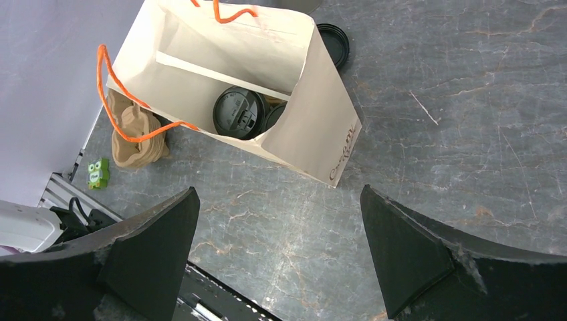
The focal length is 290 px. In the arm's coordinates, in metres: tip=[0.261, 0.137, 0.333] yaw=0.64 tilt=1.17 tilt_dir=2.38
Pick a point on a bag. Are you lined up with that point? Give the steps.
Bag: at (190, 56)
Going straight down, the gripper lands at: (363, 221)
Offset right in the picture ≈ -0.182 m
Offset up in the picture ≈ 0.209 m
Picture right, in the arm's axes = (cos(yaw), sin(yaw)) = (cos(0.64), sin(0.64)) = (0.802, 0.597)
Picture up, in the arm's axes = (-sin(yaw), cos(yaw)) = (-0.597, 0.802)
Move = offset right * picture right + offset up * picture up = -0.182 * (0.802, 0.597) + 0.209 * (-0.597, 0.802) = (-0.271, 0.059) m
Goal = tip + move = (0.261, 0.137) + (-0.271, 0.059) = (-0.010, 0.196) m
Distance to move = sqrt((-0.271)^2 + 0.059^2) = 0.277 m
Lined up (within 0.02 m)? 0.277 >= 0.02, so no
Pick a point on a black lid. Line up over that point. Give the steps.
Black lid: at (335, 39)
Going straight down, the gripper lands at: (363, 221)
Offset right in the picture ≈ -0.022 m
Offset up in the picture ≈ 0.312 m
Picture right, in the arm's axes = (cos(yaw), sin(yaw)) = (cos(0.64), sin(0.64)) = (0.802, 0.597)
Picture up, in the arm's axes = (-sin(yaw), cos(yaw)) = (-0.597, 0.802)
Move = offset right * picture right + offset up * picture up = -0.022 * (0.802, 0.597) + 0.312 * (-0.597, 0.802) = (-0.204, 0.237) m
Goal = tip + move = (0.261, 0.137) + (-0.204, 0.237) = (0.057, 0.374) m
Distance to move = sqrt((-0.204)^2 + 0.237^2) = 0.313 m
Lined up before moving (within 0.02 m)? 0.313 >= 0.02, so no
